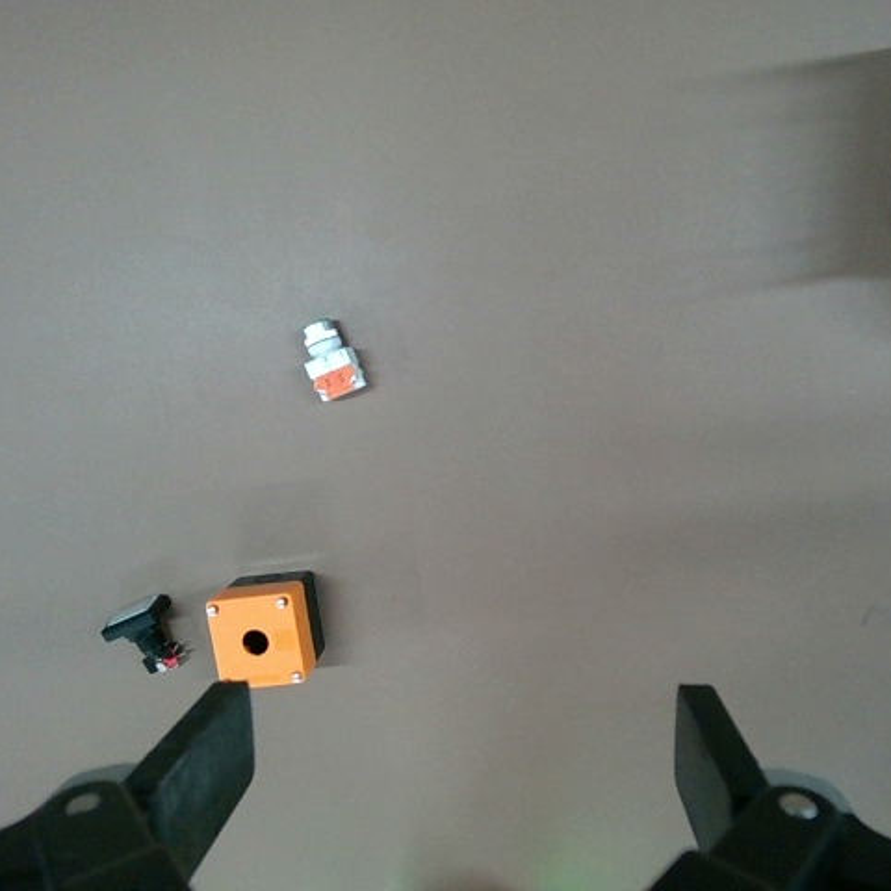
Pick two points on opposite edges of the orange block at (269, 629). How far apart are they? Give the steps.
True size ≈ 8.6 cm
Edge pixels: (213, 640), (319, 621)
Size in pixels = √((319 - 213)² + (640 - 621)²) = 108 px
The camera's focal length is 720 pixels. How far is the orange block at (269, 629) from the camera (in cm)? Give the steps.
Depth = focal length × true size / size in pixels = 720 × 8.6 / 108 = 57.3 cm
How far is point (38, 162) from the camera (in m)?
0.589
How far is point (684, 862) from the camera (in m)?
0.087
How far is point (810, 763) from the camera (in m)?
0.660
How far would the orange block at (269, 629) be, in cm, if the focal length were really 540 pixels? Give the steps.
Depth = focal length × true size / size in pixels = 540 × 8.6 / 108 = 43.0 cm
